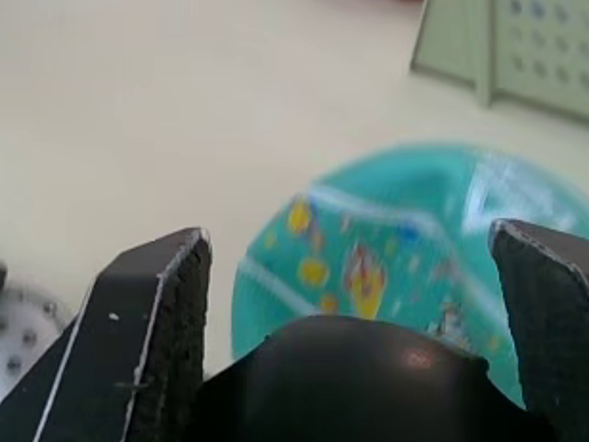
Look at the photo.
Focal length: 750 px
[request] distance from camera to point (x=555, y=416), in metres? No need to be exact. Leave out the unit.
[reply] 0.08
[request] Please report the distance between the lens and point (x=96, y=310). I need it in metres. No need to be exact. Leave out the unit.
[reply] 0.07
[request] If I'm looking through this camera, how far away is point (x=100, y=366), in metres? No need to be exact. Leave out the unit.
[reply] 0.06
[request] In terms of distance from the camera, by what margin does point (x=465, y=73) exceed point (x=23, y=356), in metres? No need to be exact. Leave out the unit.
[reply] 0.32
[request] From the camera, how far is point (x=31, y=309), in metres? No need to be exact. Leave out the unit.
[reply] 0.30
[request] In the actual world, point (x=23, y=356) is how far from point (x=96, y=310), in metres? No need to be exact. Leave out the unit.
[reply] 0.24
